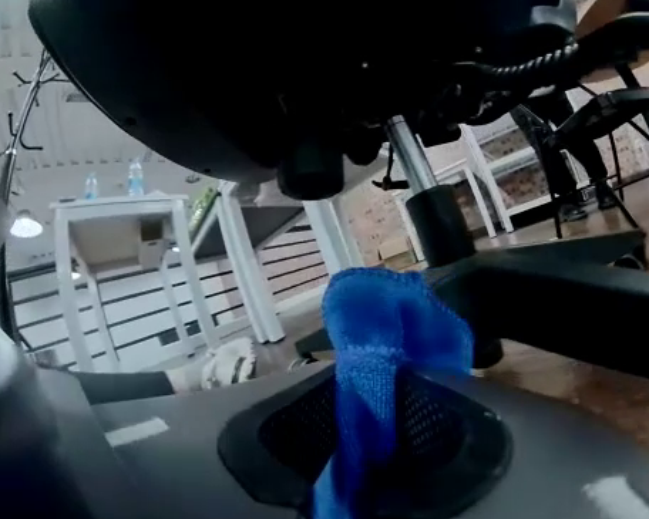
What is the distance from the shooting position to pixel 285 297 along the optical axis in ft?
8.490

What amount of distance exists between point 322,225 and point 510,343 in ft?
1.609

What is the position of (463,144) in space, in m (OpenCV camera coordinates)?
(1.557, -1.362, 1.979)

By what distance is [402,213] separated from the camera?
6.989 feet

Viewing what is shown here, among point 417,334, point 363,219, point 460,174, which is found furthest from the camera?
point 363,219

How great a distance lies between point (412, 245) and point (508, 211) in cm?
99.2

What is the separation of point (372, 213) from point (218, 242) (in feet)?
6.884

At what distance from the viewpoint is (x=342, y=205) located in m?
1.449

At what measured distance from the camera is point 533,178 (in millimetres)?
1510

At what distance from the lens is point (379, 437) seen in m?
0.079

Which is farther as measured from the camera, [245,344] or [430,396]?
[245,344]

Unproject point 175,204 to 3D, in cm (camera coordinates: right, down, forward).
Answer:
(-69.7, -24.9, 92.2)

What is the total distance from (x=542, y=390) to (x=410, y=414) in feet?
0.672

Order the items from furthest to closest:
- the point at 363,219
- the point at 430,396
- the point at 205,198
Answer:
the point at 363,219 → the point at 205,198 → the point at 430,396

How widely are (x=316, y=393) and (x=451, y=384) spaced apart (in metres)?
0.053

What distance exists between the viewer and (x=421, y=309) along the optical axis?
0.098m

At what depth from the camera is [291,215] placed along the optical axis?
169.4cm

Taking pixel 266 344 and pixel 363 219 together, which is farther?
pixel 363 219

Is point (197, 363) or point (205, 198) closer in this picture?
point (197, 363)

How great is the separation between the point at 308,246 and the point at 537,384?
118.19 inches

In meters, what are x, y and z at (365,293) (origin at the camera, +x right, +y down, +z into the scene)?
(0.019, 0.016, 0.099)

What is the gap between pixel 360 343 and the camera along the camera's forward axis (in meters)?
0.093

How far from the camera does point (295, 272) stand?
280.1 centimetres
